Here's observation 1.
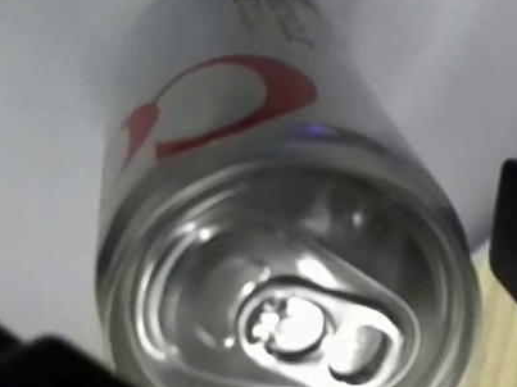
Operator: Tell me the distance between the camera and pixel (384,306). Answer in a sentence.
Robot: Judging by eye, pixel (384,306) is 14.3 centimetres from the camera.
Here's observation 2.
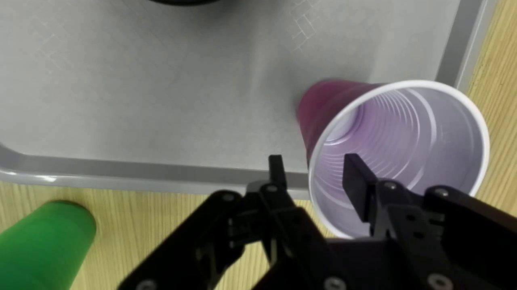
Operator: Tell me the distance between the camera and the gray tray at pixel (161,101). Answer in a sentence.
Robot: The gray tray at pixel (161,101) lies at roughly 24.4 centimetres from the camera.
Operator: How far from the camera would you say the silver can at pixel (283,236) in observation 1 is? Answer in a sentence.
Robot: From the lens, the silver can at pixel (283,236) in observation 1 is about 13.7 centimetres away.
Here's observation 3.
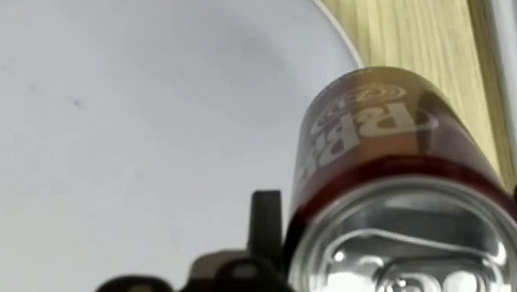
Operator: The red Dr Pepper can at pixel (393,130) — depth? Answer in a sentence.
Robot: The z-distance from the camera to the red Dr Pepper can at pixel (393,130) is 15.4 centimetres.
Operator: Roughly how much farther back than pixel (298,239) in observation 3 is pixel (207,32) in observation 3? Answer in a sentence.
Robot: The distance from the camera to pixel (207,32) in observation 3 exceeds that to pixel (298,239) in observation 3 by 17.4 centimetres.
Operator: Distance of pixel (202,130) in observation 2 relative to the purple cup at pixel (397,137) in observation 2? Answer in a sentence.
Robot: Pixel (202,130) in observation 2 lies at a distance from the purple cup at pixel (397,137) in observation 2 of about 15.6 centimetres.
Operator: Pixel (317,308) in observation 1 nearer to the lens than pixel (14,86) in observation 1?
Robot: yes
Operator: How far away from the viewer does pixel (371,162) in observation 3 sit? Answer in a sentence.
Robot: The distance between the lens and pixel (371,162) in observation 3 is 14.1 centimetres.
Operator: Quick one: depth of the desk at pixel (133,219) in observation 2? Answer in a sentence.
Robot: The range from the camera to the desk at pixel (133,219) in observation 2 is 28.4 centimetres.
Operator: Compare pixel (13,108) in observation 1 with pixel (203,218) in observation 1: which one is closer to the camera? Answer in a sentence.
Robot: From the camera's viewpoint, the closer of pixel (13,108) in observation 1 and pixel (203,218) in observation 1 is pixel (203,218) in observation 1.
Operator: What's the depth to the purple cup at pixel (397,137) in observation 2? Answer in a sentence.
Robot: The distance from the camera to the purple cup at pixel (397,137) in observation 2 comes out to 21.3 centimetres.
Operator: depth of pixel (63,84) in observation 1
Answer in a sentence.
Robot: Relative to the camera, pixel (63,84) in observation 1 sits at a depth of 23.0 centimetres.
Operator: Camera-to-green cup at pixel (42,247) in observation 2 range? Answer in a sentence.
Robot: The distance from the camera to the green cup at pixel (42,247) in observation 2 is 21.5 centimetres.
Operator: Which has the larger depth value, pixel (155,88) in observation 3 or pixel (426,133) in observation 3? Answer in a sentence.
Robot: Comparing pixel (426,133) in observation 3 and pixel (155,88) in observation 3, the more distant object is pixel (155,88) in observation 3.
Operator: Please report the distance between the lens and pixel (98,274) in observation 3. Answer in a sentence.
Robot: Pixel (98,274) in observation 3 is at a depth of 36.8 centimetres.
